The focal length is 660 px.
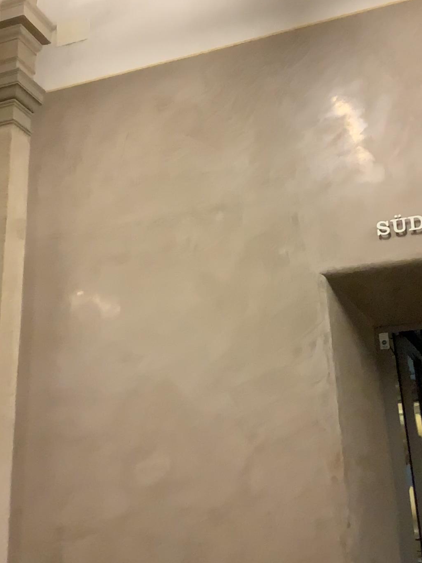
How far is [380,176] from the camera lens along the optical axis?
11.0 ft

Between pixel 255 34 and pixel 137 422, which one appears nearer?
pixel 137 422

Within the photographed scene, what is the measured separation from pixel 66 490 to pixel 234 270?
1455 mm

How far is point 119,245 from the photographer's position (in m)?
3.82

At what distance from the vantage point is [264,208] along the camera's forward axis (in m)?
3.56

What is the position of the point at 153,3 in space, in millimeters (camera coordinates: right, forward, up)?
(-370, 4199, 1786)

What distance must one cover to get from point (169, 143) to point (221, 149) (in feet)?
1.13

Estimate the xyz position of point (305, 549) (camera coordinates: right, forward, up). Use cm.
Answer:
(43, 303, -121)

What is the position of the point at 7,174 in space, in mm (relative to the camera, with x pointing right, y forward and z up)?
(-1235, 4033, 654)

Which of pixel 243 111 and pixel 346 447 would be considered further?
pixel 243 111

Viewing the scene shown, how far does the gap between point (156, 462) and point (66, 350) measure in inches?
32.7

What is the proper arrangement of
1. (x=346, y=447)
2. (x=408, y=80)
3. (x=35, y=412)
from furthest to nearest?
1. (x=35, y=412)
2. (x=408, y=80)
3. (x=346, y=447)

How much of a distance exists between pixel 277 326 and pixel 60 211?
1.55 meters

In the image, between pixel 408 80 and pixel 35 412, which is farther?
pixel 35 412

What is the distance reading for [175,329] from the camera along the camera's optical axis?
3.56 m

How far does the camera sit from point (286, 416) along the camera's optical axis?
323 centimetres

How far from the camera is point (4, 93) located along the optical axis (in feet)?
13.6

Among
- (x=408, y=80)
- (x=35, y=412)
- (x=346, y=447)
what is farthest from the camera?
(x=35, y=412)

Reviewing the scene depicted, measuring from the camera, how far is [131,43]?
4177mm

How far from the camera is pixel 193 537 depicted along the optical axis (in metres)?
3.25

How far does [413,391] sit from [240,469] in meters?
1.30

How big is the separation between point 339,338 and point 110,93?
212 centimetres

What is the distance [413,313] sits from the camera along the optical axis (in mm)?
3676
